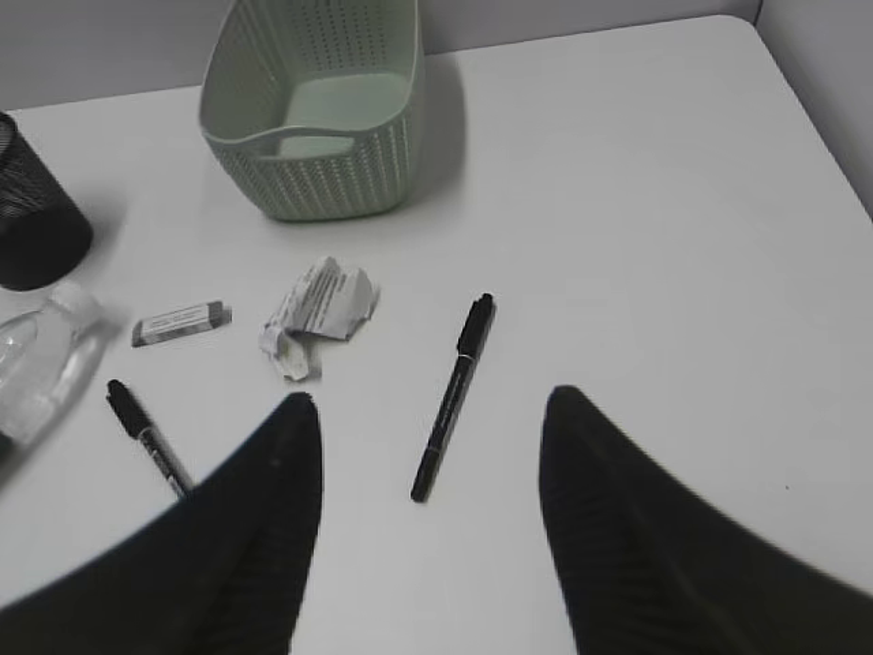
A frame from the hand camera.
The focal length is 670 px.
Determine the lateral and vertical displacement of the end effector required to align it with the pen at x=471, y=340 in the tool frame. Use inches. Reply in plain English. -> Shift 1.1 in to the right and 4.6 in down.
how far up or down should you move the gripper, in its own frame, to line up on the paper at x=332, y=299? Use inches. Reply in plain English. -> Go 3.9 in down.
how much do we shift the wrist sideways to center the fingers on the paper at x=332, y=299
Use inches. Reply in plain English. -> Something like 2.3 in to the left.
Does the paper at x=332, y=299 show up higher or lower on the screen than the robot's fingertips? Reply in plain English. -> In the shot, the paper at x=332, y=299 appears higher than the robot's fingertips.
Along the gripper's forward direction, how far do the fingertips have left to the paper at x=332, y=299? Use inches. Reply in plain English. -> Roughly 11.3 in ahead of the tips.
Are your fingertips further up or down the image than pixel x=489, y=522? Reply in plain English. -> The fingertips are further up in the image.
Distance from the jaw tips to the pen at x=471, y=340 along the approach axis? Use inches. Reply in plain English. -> 10.4 in along the approach axis.
